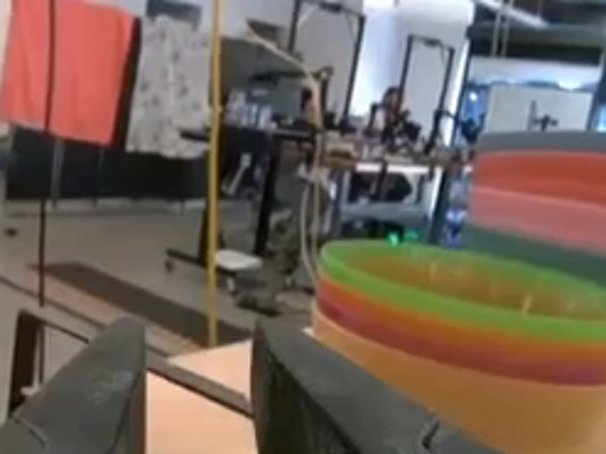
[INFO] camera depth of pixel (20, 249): 412.2 centimeters.
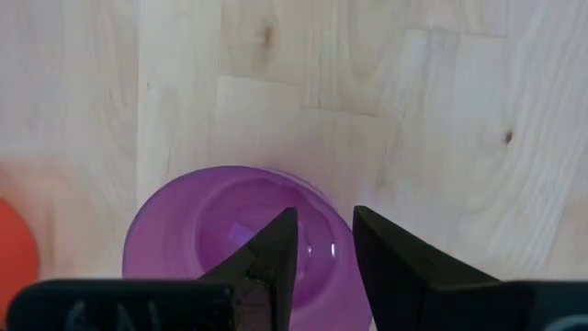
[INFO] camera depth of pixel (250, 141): 16.1 centimeters.
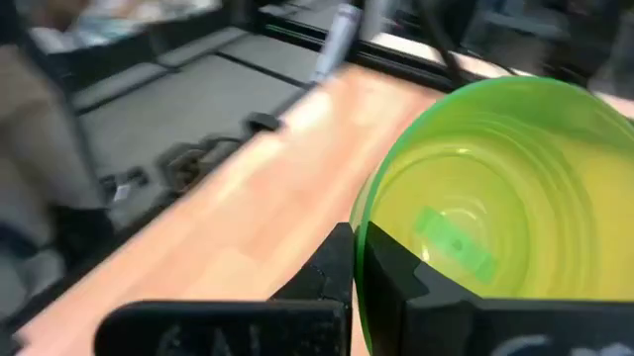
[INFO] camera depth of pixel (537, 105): 12.1 centimeters.
